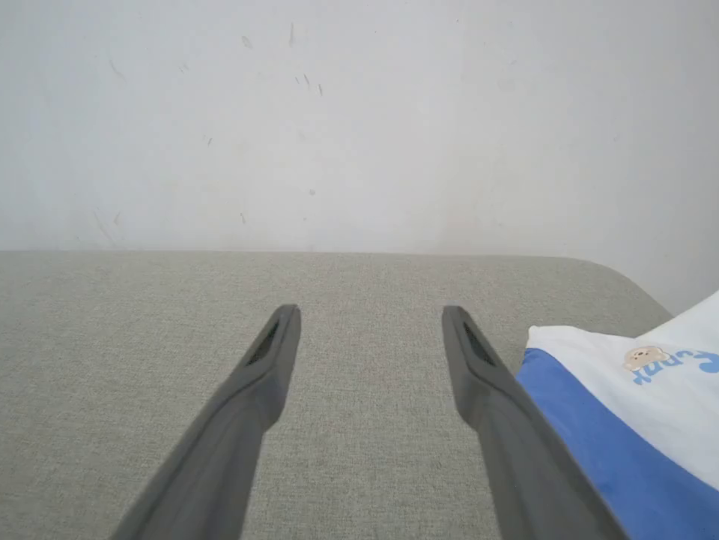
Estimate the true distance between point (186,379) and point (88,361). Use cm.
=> 8.9 cm.
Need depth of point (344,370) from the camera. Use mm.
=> 290 mm.
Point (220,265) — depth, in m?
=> 0.454 m.
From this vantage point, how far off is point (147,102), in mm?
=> 550 mm.
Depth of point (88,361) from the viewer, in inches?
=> 11.8 in.
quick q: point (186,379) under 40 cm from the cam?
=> Yes.
